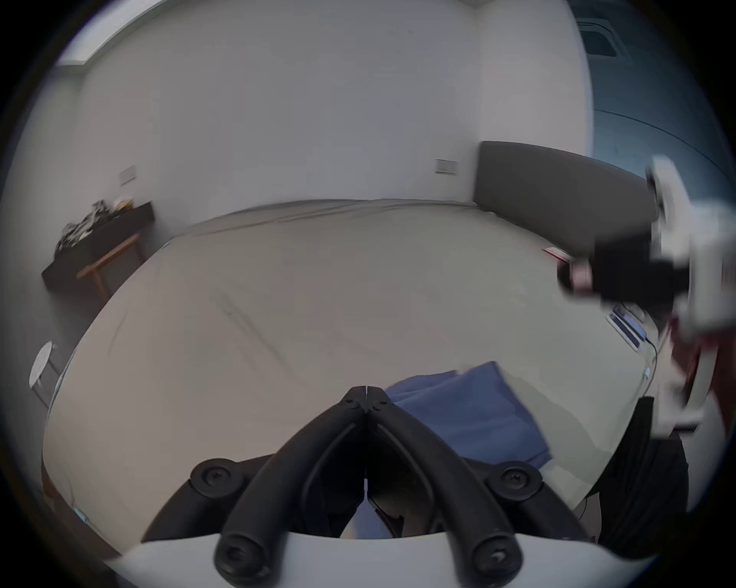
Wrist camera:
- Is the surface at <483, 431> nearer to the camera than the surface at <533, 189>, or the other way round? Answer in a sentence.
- That would be the surface at <483, 431>.
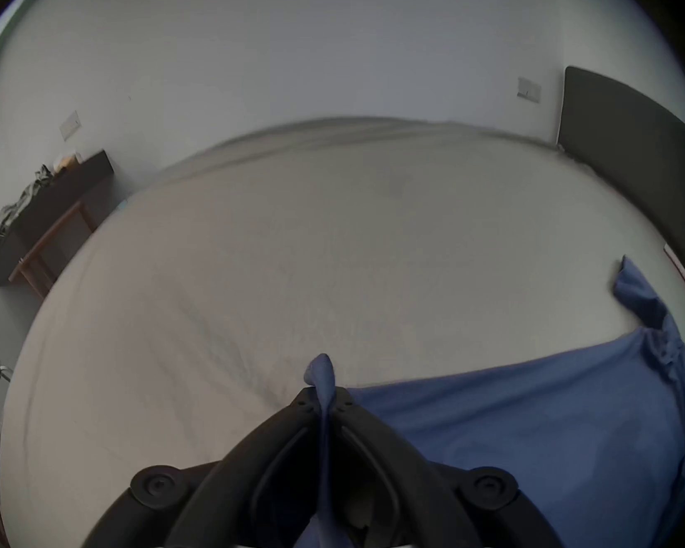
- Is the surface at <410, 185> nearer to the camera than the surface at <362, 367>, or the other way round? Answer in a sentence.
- That would be the surface at <362, 367>.
